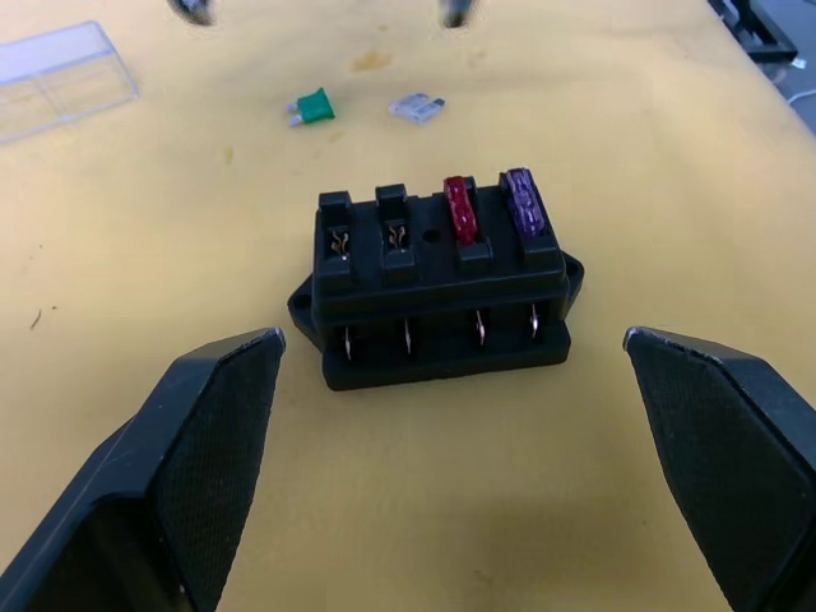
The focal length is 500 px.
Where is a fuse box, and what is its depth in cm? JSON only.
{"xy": [440, 286], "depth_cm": 11.7}
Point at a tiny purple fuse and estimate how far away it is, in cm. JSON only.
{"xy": [523, 203], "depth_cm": 12.0}
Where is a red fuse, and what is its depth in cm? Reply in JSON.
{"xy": [463, 213], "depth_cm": 12.4}
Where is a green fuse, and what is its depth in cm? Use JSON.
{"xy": [313, 107], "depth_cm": 20.1}
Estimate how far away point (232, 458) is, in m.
0.075
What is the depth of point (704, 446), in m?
0.075
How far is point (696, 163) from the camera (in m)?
0.173
